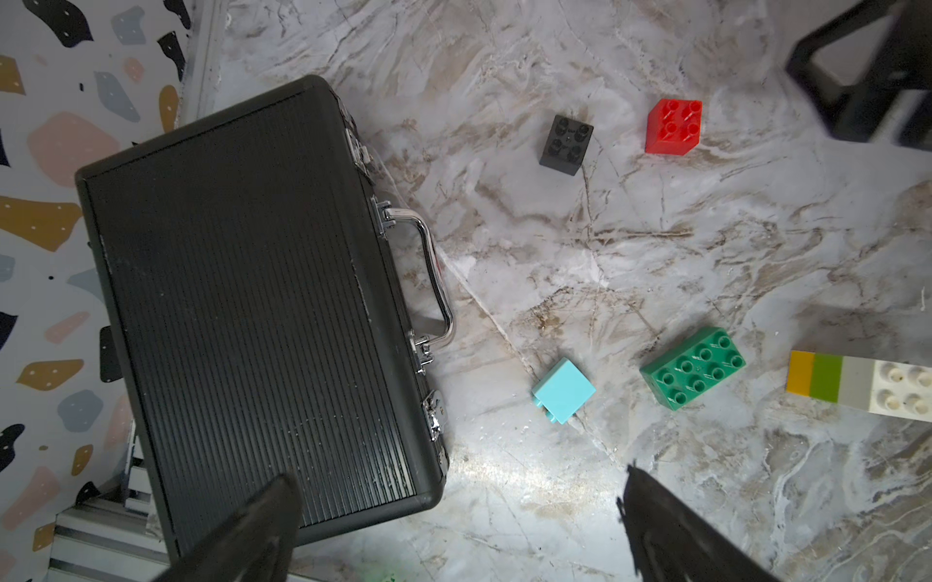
Could you tell me how far apart the light blue brick seen at (564, 389) and the dark green brick seen at (694, 366) really are? Use a full sentence.

Taking depth into account, the light blue brick seen at (564, 389) and the dark green brick seen at (694, 366) are 98 mm apart.

The light blue brick seen at (564, 389): how wide? Use a full sentence.

In reality, the light blue brick seen at (564, 389) is 39 mm wide.

So how long's the dark green brick seen at (694, 366)? Use a full sentence.

The estimated length of the dark green brick seen at (694, 366) is 68 mm.

